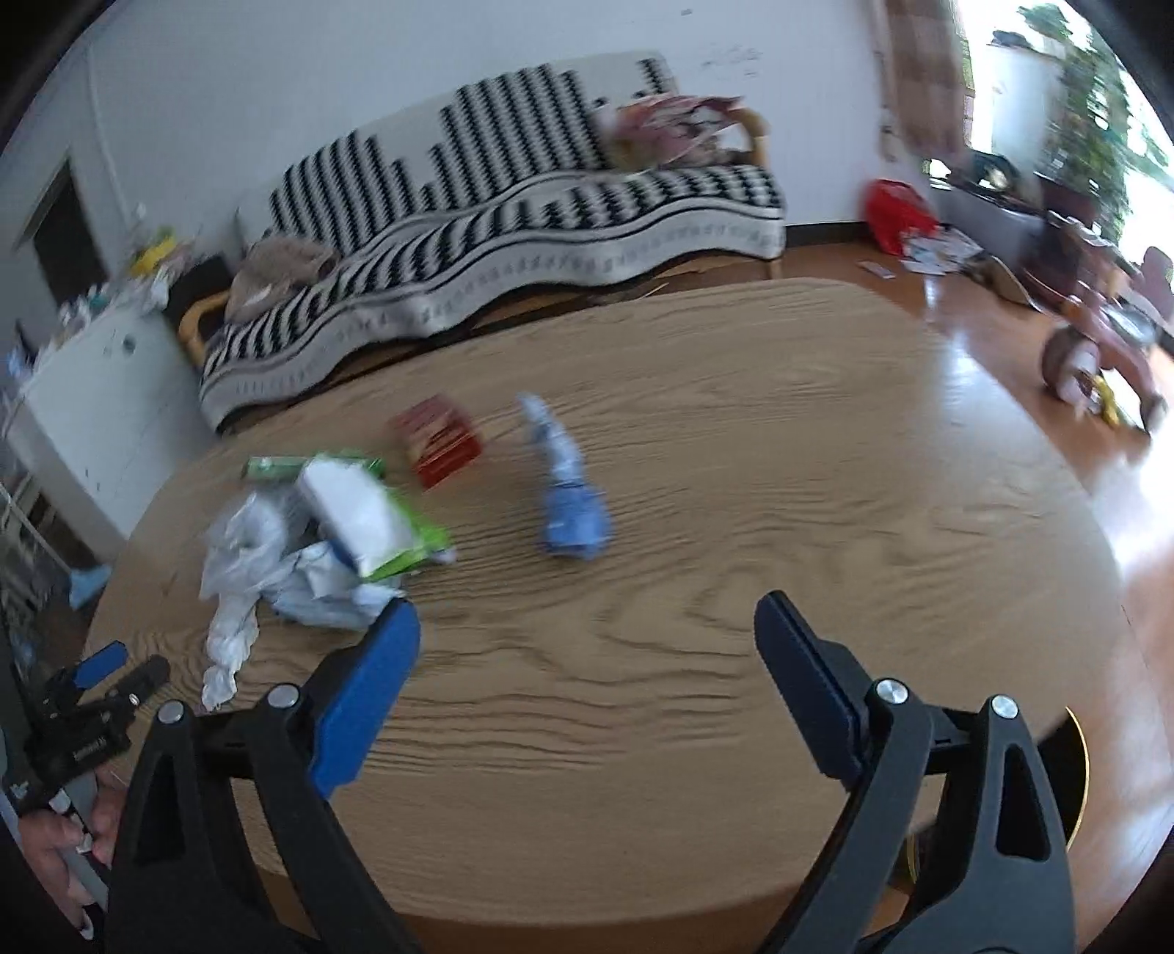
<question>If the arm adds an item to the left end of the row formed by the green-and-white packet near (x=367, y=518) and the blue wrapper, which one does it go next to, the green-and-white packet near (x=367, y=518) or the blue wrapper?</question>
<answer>the green-and-white packet</answer>
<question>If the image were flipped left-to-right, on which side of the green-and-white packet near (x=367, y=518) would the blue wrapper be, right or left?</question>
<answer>left</answer>
